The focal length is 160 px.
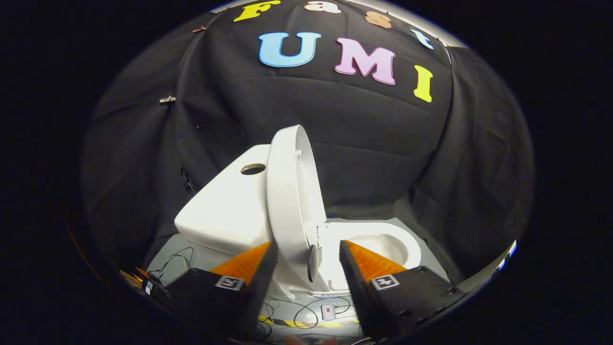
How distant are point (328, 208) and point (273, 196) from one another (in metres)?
0.986

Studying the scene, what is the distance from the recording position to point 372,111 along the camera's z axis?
722 mm

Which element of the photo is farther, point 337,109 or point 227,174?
point 337,109

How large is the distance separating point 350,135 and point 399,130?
33.0 centimetres

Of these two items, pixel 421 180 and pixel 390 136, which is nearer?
pixel 390 136

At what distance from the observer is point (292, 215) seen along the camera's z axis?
0.149m

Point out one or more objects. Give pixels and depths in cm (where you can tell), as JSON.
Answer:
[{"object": "small white box", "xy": [328, 311]}, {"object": "tank", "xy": [225, 211], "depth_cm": 17.2}, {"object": "bowl", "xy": [383, 244]}, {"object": "pale floor panel", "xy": [433, 265]}]

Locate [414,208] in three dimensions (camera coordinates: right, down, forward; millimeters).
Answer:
(914, 301, 1143)

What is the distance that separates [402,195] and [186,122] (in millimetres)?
1681

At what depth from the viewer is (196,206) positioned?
0.173 metres

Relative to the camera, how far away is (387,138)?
32.17 inches

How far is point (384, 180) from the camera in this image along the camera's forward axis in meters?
1.005

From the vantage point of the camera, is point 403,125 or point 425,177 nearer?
point 403,125

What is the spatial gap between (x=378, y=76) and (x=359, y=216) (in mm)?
1119

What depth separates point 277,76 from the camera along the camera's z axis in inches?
23.00

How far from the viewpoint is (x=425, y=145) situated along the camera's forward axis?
872 millimetres

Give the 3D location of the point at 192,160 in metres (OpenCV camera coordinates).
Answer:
(-0.717, -0.129, 0.748)

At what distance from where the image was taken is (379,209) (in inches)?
46.43
